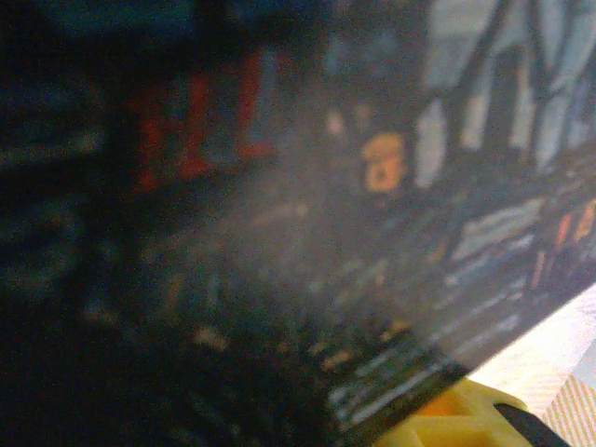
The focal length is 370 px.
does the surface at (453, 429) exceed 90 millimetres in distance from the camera no
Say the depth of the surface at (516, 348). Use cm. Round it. 32
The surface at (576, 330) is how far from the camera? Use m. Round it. 0.40
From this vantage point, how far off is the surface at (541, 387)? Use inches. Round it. 17
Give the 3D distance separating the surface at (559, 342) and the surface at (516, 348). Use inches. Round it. 4
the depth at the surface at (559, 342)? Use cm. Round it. 39
